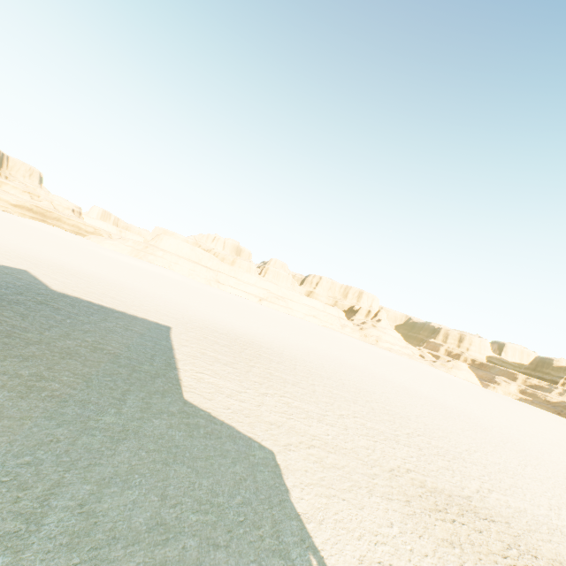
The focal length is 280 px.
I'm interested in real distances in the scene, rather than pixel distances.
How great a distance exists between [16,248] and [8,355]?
79.6 feet

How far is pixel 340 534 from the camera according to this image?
5.55 m

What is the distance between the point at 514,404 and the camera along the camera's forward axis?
208 feet

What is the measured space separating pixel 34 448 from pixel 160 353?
717 centimetres

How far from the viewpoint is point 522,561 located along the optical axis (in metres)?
6.87

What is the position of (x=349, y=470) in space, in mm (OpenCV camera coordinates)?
(1913, 5385, 8109)

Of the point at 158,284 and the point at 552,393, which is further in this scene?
the point at 552,393

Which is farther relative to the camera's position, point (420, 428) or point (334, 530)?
point (420, 428)

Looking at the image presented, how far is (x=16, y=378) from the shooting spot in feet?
22.0

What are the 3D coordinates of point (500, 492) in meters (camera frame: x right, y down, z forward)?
(8.15, 7.85, 10.62)

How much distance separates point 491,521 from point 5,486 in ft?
38.0

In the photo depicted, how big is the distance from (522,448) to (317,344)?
22123 millimetres

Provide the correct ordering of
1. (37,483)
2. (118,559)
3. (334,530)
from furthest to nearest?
(334,530)
(37,483)
(118,559)

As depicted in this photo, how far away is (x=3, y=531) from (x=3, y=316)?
9142 millimetres

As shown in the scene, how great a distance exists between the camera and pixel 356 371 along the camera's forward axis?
2684cm

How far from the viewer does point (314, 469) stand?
7523 millimetres

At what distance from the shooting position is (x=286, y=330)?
41.2m

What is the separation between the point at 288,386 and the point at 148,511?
390 inches

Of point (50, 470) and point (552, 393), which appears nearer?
point (50, 470)

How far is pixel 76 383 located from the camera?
7.41 metres

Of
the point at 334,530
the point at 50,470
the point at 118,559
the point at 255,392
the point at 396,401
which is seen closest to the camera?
the point at 118,559

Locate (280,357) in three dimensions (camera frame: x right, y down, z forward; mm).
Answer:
(-159, 5372, 20344)

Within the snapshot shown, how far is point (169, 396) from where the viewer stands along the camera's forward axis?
28.0ft
